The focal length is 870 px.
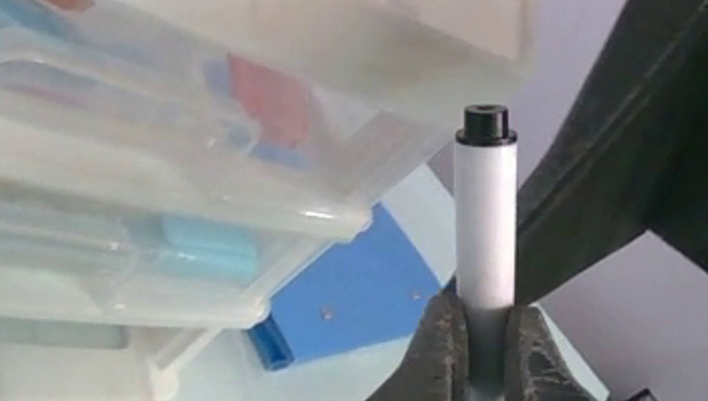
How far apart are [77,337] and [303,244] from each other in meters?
0.120

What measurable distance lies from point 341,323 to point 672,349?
0.366 m

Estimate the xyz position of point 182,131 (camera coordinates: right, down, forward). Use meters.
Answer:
(-0.052, -0.021, 0.285)

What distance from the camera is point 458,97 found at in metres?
0.298

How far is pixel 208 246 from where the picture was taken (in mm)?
334

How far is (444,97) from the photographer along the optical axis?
294 millimetres

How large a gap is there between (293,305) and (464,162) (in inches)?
13.80

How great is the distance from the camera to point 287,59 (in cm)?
24.6

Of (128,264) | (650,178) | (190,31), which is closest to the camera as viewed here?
(650,178)

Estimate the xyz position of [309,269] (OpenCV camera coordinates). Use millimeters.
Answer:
(-23, 39, 504)

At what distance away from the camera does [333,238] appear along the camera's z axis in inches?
13.29

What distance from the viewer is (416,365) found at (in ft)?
0.352

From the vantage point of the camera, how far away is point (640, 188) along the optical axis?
19.1cm

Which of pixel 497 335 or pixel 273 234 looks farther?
pixel 273 234

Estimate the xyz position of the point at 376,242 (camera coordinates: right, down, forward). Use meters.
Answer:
(0.016, 0.027, 0.567)

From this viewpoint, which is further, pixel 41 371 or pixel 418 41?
pixel 41 371

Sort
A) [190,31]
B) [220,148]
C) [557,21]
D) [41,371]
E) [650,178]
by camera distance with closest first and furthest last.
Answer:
[650,178]
[190,31]
[220,148]
[41,371]
[557,21]

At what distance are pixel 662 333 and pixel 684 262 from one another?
2.68 inches

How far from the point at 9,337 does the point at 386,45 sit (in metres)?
0.212

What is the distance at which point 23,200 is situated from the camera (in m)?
0.282

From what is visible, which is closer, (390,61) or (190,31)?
(190,31)

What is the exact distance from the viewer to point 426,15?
0.283m

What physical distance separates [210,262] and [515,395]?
9.94 inches
